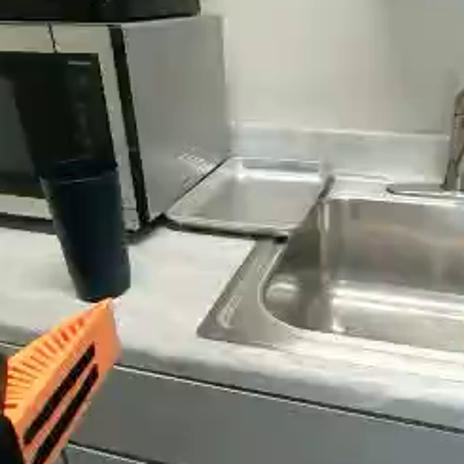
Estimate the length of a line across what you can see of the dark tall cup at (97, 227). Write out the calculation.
Real size ≈ 7.2 cm
Opposite edges: (59, 236), (121, 222)
Size in the image = √((121 − 59)² + (236 − 222)²) = 64 px
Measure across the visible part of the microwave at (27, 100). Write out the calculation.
Real size ≈ 29.1 cm
Opposite edges: (26, 24), (30, 215)
Size in the image = √((30 − 26)² + (215 − 24)²) = 191 px
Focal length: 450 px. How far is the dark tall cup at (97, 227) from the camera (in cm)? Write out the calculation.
Depth = focal length × real size / size in the image = 450 × 7.2 / 64 = 50.6 cm
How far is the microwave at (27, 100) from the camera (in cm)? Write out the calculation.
Depth = focal length × real size / size in the image = 450 × 29.1 / 191 = 68.6 cm
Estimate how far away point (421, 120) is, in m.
0.94
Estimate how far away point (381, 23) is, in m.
0.88
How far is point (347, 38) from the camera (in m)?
0.91
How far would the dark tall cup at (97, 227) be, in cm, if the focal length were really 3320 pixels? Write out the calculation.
Depth = focal length × real size / size in the image = 3320 × 7.2 / 64 = 373.5 cm
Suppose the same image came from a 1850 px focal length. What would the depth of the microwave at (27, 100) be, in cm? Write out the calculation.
Depth = focal length × real size / size in the image = 1850 × 29.1 / 191 = 281.9 cm
